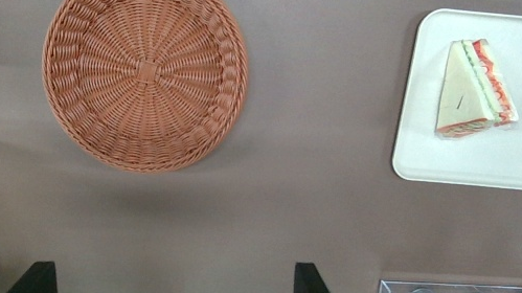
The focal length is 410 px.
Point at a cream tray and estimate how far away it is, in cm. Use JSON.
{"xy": [457, 160], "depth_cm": 65.0}
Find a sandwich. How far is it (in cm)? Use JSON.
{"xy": [470, 89], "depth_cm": 56.0}
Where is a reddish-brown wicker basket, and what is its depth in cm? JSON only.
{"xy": [146, 82], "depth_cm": 61.6}
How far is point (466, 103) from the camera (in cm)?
56.8
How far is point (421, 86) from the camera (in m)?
0.623
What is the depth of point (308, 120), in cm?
64.2
